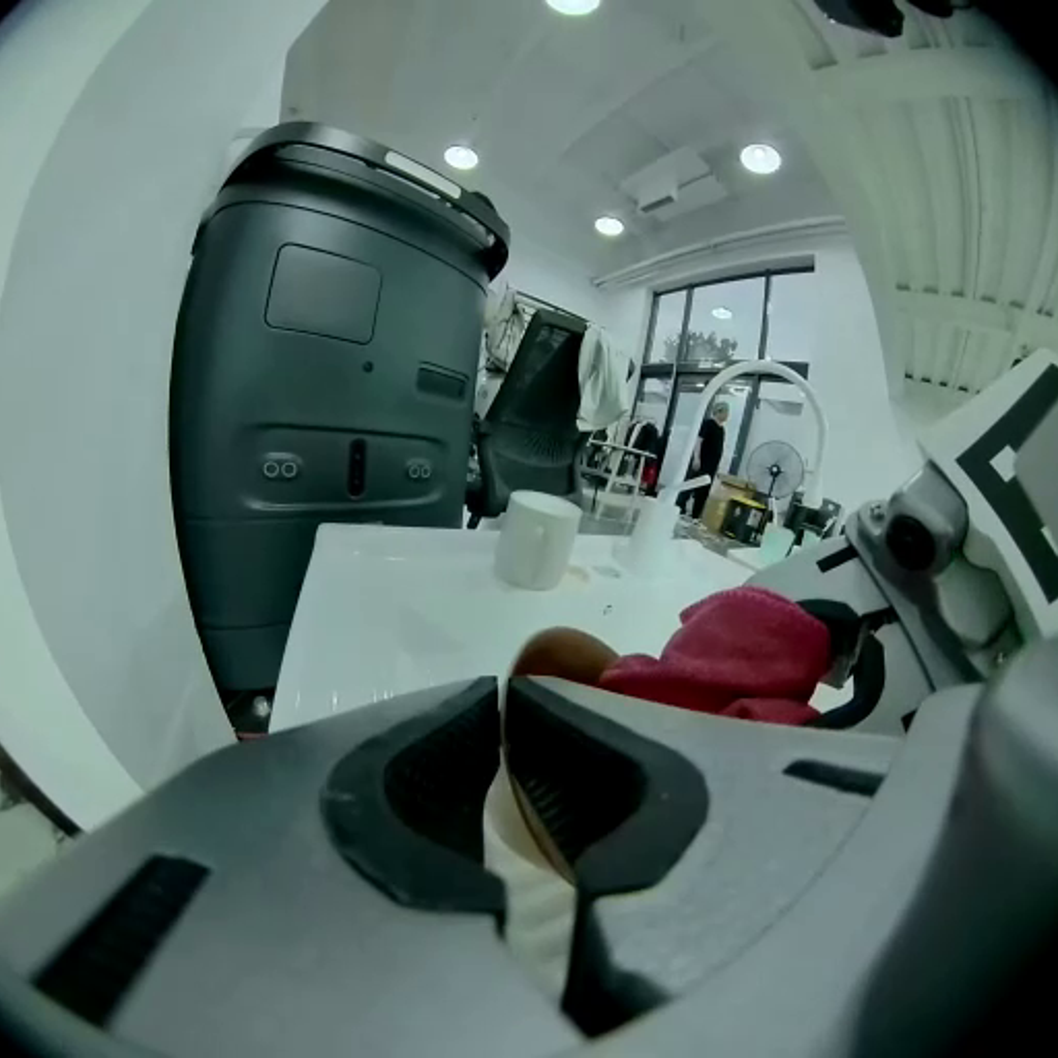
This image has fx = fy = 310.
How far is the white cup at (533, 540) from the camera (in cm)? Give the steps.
True size ~ 7.6 cm
Edge pixels: (501, 532), (569, 549)
Size in pixels = sqrt((569 - 501)**2 + (549 - 532)**2) = 70 px
Depth = focal length * true size / size in pixels = 310 * 7.6 / 70 = 33.7 cm
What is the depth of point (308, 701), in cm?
13.8
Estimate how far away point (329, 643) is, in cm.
18.5
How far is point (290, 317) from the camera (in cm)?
33.2
